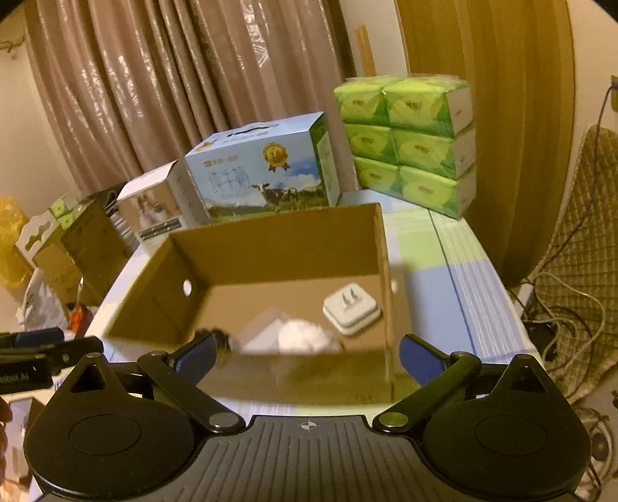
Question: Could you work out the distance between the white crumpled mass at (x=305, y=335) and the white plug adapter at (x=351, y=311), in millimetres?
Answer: 71 mm

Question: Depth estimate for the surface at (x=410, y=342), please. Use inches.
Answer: 4.4 in

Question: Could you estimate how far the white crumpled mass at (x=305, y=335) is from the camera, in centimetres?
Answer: 32.7 cm

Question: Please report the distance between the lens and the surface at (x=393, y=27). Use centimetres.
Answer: 42.2 cm

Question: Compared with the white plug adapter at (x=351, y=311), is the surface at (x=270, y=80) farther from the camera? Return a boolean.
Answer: True

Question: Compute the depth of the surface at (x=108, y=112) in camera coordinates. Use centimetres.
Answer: 110.9 cm

